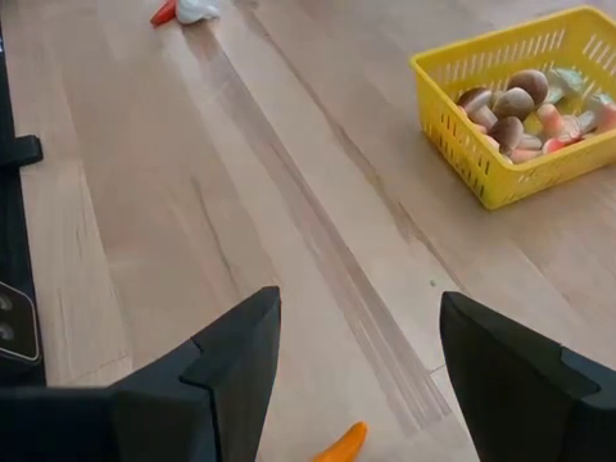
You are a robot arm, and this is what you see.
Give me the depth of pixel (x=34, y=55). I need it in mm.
Somewhere near 399 mm.
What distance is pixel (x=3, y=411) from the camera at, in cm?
The camera is 4 cm from pixel (x=3, y=411).
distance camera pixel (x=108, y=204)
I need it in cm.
Its depth is about 29 cm.
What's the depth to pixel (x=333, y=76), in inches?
I'd say 14 in.
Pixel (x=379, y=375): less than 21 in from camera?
Yes
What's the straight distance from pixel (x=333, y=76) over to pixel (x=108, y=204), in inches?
Looks like 8 in.
